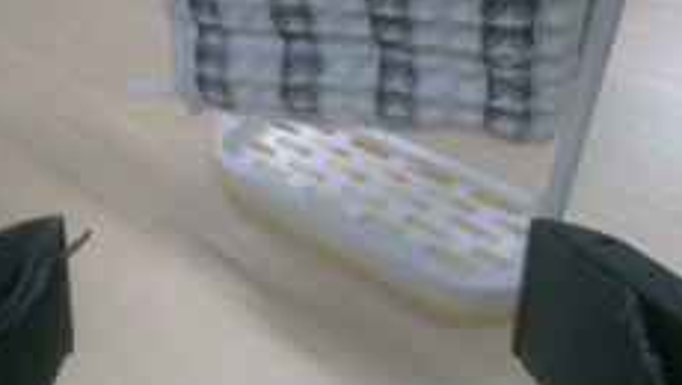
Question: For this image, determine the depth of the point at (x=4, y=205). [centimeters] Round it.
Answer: 32

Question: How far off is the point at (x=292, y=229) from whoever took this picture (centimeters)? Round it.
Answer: 29

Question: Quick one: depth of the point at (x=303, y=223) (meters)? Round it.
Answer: 0.28

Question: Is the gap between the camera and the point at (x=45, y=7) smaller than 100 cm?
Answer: yes

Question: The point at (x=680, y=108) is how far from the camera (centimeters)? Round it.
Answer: 34

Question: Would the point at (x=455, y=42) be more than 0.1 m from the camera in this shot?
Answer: yes

